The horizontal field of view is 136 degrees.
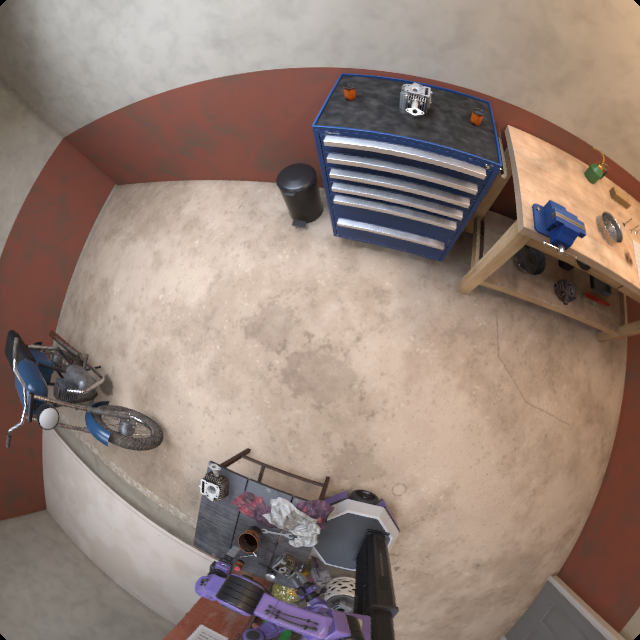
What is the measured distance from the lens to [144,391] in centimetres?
171.1

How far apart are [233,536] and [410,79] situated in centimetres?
231.9

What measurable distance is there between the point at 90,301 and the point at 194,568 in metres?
2.595

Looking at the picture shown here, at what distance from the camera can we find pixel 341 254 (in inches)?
67.28

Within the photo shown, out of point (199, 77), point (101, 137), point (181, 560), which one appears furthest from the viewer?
point (101, 137)

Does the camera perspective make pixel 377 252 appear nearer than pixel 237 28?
No

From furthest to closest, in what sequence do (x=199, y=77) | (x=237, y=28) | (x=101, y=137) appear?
(x=101, y=137) > (x=199, y=77) > (x=237, y=28)

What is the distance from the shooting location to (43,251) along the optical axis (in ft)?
5.377

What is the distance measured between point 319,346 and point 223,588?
1.344 m

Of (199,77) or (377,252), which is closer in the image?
(199,77)

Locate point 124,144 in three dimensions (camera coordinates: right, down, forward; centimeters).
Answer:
(-171.1, -153.6, 156.6)

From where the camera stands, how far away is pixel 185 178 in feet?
6.757

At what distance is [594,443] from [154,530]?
355.7 centimetres

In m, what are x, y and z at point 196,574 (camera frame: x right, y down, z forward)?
(-0.988, 2.035, 1.305)

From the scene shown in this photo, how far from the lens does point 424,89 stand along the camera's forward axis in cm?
68.0

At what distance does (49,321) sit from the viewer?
74.10 inches

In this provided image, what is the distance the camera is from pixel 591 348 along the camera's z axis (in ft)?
4.275

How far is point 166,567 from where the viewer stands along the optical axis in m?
1.334

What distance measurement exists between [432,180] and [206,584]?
142.9 cm

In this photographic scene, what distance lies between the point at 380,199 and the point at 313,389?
3.586 feet

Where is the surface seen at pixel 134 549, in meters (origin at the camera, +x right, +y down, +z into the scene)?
(-1.689, 2.089, 1.392)

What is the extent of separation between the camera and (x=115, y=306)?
1919 millimetres

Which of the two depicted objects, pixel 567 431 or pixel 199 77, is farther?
pixel 567 431
